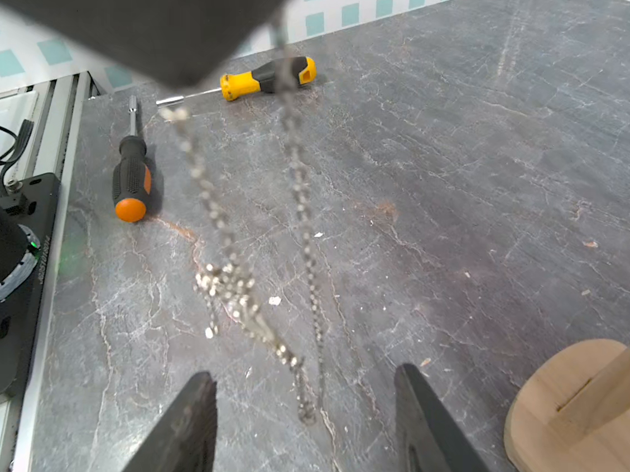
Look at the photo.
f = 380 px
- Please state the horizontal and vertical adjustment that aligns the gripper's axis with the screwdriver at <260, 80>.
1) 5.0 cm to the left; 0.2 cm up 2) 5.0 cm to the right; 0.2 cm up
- 1
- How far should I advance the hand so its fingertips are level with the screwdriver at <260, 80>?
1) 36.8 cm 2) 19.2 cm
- 1
